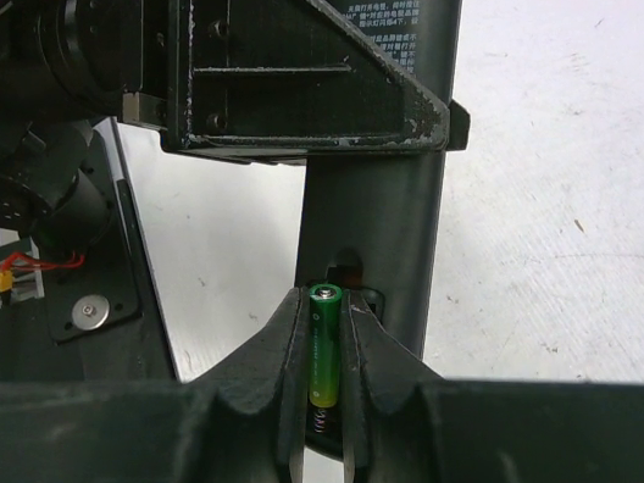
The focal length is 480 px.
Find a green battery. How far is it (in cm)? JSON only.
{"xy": [325, 294], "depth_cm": 13.8}
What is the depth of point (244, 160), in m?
0.196
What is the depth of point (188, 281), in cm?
39.2
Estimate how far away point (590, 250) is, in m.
0.391
